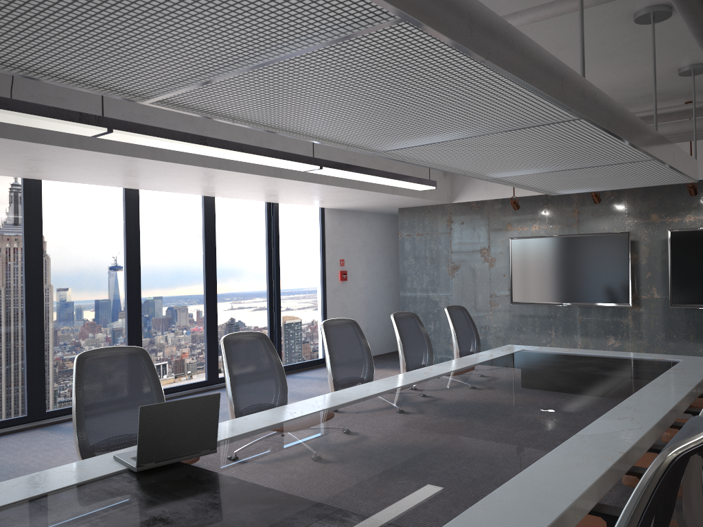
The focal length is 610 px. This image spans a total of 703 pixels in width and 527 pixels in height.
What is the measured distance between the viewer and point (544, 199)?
8509 mm

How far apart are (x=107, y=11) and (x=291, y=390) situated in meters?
6.59

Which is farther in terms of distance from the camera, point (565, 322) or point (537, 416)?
point (565, 322)

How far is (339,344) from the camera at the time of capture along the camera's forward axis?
475 cm

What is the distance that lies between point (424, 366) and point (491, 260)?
3947 millimetres

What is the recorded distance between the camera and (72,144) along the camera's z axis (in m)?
4.69

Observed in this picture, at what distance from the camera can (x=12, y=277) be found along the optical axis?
617 cm

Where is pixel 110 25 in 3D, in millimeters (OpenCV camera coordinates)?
(-723, -715, 1830)

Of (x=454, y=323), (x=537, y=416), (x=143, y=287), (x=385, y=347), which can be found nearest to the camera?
(x=537, y=416)

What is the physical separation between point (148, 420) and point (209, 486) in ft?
1.28

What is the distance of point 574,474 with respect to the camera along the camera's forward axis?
2.36 metres

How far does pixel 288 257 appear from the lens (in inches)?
364

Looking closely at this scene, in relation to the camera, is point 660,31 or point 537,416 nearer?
point 537,416

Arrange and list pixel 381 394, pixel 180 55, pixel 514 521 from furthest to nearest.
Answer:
pixel 381 394, pixel 180 55, pixel 514 521

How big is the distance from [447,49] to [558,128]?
1.50 meters

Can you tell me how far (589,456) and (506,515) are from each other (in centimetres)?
77

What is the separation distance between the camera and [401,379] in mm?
4421

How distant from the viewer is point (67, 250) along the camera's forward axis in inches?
261

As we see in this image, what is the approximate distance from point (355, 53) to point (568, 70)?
4.05ft

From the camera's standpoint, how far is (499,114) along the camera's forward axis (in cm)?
301

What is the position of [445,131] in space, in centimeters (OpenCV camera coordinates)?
(52, -73, 337)

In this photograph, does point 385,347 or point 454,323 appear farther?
point 385,347

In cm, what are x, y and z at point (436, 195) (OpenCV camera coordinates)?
(126, -101, 903)
